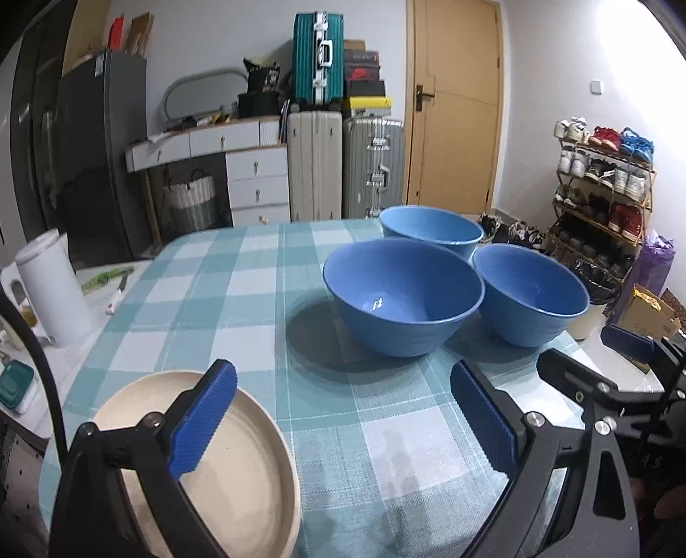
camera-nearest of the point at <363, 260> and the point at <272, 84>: The point at <363, 260>.
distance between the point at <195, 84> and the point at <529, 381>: 212 centimeters.
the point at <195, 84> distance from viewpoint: 128 centimeters.
